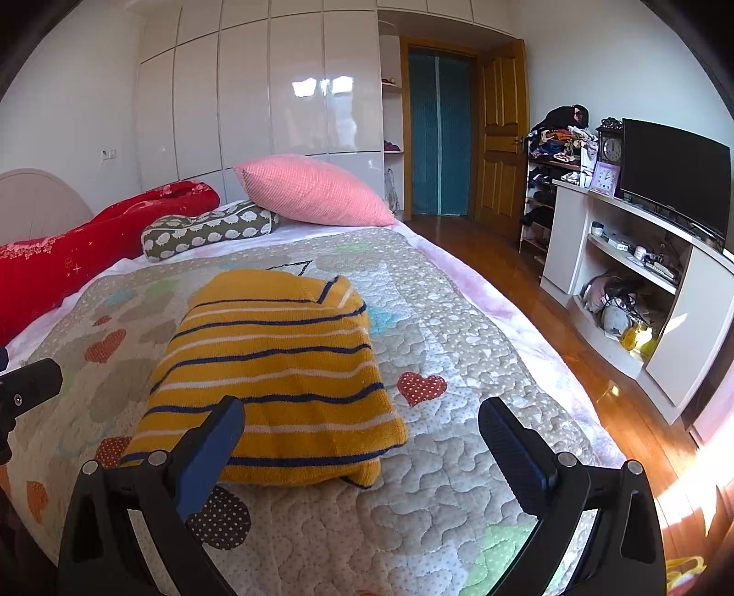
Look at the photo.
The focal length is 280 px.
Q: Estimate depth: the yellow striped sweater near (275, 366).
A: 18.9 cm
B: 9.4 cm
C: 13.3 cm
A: A
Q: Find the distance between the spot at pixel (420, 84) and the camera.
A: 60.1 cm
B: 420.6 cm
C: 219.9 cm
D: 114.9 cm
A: C
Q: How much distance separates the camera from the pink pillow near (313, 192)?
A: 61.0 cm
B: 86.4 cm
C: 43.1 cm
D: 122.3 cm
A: A
